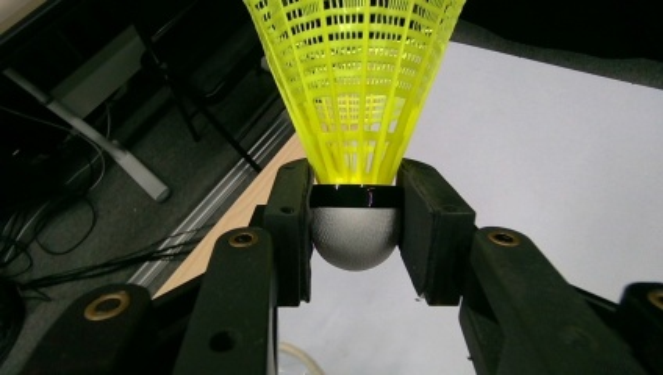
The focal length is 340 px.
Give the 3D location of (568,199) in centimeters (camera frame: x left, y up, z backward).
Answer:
(-24.3, -1.3, -34.3)

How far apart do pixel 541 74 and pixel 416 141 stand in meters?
0.183

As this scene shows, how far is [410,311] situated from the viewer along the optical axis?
1.073 feet

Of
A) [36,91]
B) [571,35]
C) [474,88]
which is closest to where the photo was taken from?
[474,88]

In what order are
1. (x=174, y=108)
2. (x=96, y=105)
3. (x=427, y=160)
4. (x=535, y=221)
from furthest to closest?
(x=174, y=108) → (x=96, y=105) → (x=427, y=160) → (x=535, y=221)

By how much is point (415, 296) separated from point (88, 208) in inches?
61.70

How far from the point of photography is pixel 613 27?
3.138 ft

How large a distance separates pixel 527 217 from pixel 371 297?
0.179 metres

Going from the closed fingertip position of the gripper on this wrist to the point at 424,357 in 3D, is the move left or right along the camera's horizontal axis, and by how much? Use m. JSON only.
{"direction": "right", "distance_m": 0.075}

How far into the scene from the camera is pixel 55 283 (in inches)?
50.51

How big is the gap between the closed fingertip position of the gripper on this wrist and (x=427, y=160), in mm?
316

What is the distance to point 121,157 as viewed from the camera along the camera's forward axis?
58.65 inches

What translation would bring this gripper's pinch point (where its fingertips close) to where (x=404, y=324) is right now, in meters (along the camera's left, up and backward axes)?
(-0.060, -0.125, -0.210)

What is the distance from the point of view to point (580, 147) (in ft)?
1.205

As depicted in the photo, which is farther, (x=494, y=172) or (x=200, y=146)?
(x=200, y=146)

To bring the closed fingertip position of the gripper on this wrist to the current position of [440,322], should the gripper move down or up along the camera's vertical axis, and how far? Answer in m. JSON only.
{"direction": "down", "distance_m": 0.120}

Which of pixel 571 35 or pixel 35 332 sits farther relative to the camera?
pixel 35 332

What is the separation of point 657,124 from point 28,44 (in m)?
1.080

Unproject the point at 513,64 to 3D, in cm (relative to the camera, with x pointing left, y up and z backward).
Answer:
(-24.4, 16.2, -44.6)

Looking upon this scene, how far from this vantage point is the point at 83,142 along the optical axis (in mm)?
1643

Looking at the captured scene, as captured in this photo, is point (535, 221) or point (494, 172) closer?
point (535, 221)

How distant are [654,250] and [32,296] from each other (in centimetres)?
176.7

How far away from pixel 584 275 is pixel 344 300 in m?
0.223

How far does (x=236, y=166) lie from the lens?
1.350 metres

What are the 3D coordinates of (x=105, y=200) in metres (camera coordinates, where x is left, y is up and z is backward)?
(0.958, -0.059, -1.435)

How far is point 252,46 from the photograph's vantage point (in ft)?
3.369

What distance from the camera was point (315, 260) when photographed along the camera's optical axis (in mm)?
378
